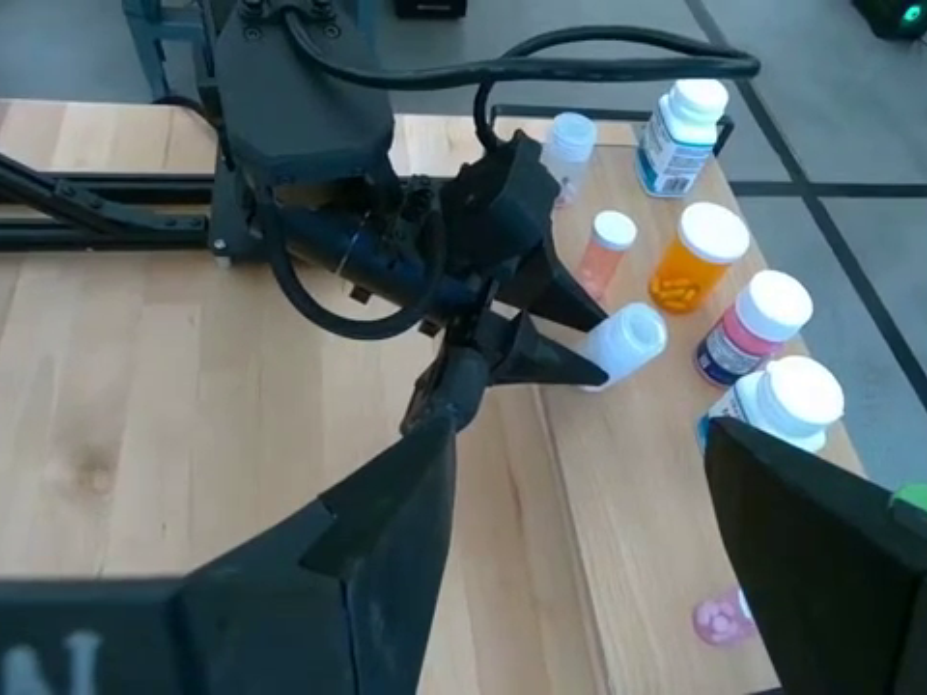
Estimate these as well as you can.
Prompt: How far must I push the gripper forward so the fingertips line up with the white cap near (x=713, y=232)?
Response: 287 millimeters.

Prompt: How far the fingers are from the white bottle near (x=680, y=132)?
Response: 381 millimeters.

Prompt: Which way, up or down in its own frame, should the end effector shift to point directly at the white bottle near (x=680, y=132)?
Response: Up.

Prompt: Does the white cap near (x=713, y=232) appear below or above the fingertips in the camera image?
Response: Above.

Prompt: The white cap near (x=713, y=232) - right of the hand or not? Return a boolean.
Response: True

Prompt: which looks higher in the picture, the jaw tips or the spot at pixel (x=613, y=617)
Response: The jaw tips.

